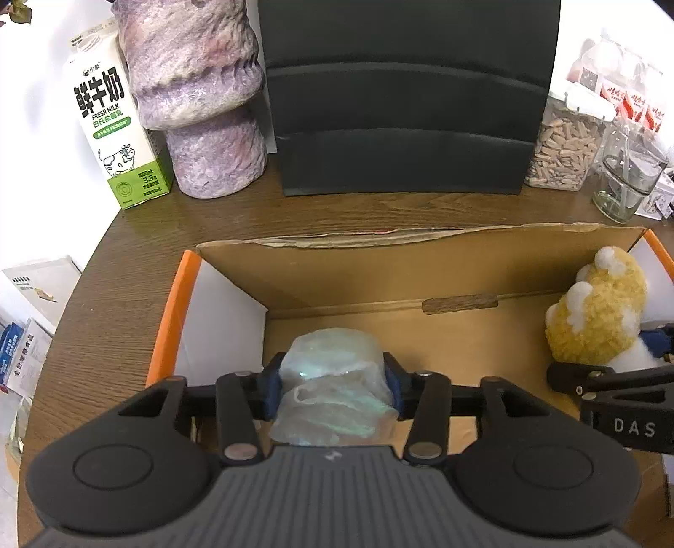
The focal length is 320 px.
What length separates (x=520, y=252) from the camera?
0.17 m

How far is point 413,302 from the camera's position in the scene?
209mm

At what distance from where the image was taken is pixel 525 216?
0.27 metres

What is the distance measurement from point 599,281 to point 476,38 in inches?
8.21

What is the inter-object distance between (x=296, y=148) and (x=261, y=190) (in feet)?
0.23

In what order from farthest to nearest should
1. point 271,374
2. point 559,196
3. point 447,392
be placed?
point 559,196, point 271,374, point 447,392

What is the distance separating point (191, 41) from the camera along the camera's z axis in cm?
17.8

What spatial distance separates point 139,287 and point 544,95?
0.41 meters

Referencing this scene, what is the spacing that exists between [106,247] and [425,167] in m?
0.35

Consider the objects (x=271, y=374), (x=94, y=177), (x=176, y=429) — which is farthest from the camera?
(x=94, y=177)

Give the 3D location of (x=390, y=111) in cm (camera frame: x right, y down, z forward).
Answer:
(4.9, -14.8, 24.3)

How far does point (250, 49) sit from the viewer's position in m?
0.22

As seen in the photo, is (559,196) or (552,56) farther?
(559,196)

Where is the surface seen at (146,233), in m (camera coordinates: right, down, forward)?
(-0.200, -0.052, 0.291)

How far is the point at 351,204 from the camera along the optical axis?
0.964 ft

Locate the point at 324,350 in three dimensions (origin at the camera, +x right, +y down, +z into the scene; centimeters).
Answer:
(-0.4, 2.7, 12.2)

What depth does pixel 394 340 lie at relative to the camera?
0.641ft

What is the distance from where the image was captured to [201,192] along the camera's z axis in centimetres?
30.6

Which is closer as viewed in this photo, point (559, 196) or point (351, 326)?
point (351, 326)

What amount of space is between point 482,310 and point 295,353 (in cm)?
14.5

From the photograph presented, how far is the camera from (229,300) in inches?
6.90

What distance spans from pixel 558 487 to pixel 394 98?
27.7cm

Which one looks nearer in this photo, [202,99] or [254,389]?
[254,389]
